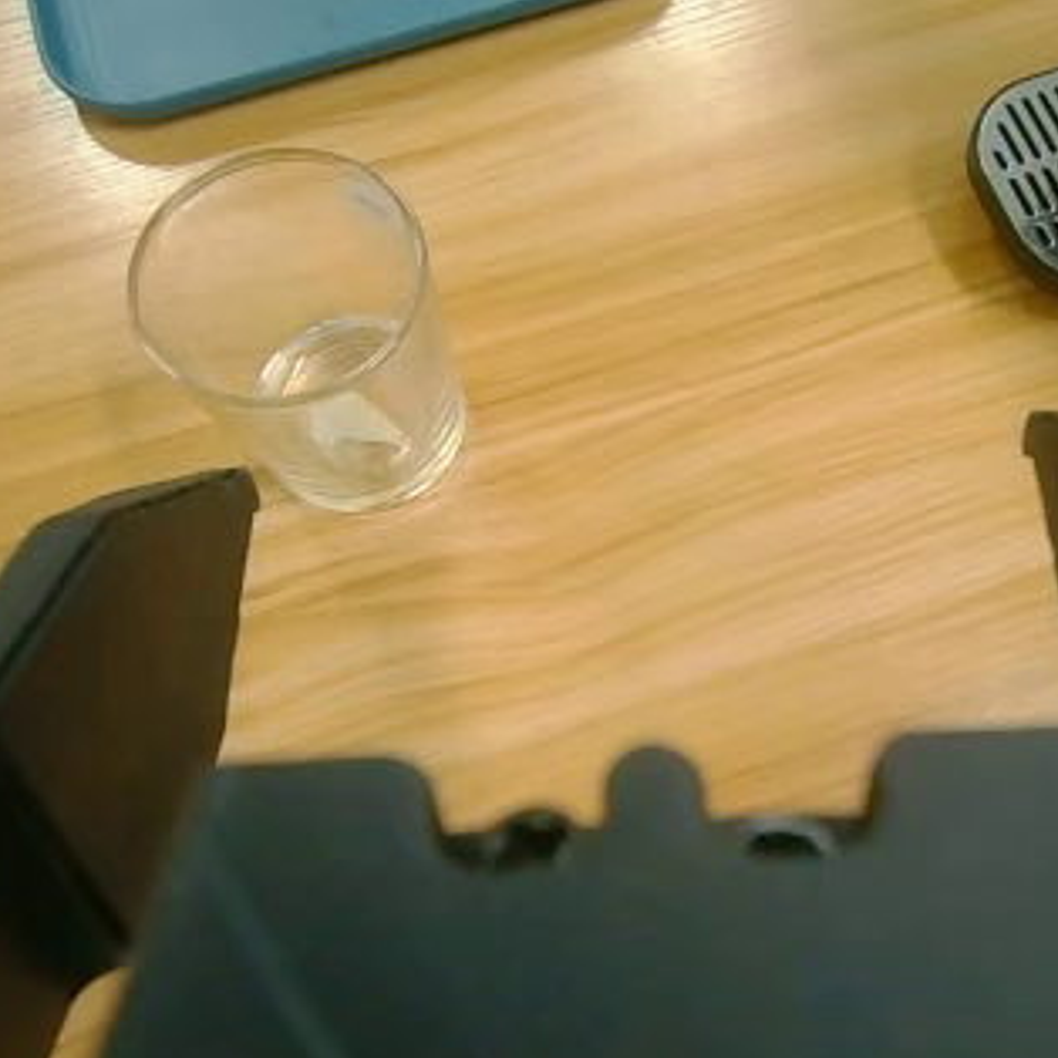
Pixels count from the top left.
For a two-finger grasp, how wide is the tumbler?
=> 7.0 cm
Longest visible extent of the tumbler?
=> I'd guess 10.2 cm.
